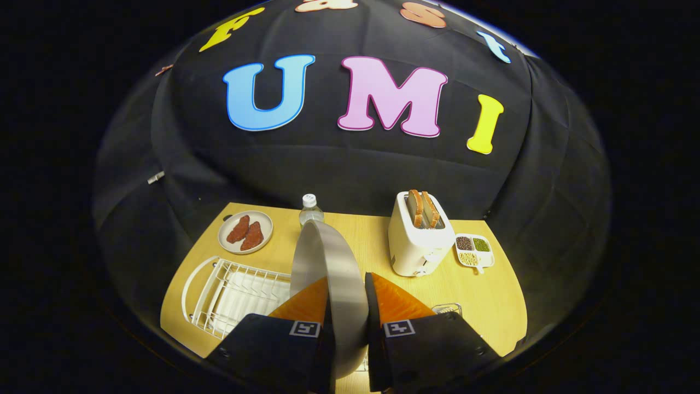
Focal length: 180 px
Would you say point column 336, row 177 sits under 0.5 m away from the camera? no
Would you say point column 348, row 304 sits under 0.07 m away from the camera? no
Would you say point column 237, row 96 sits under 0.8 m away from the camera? yes
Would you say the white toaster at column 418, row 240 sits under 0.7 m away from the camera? yes
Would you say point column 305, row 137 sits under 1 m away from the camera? yes
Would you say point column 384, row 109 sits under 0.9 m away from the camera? yes
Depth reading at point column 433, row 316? The camera is 0.066 m from point column 433, row 316.
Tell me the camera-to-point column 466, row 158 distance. It's about 0.615 m away.
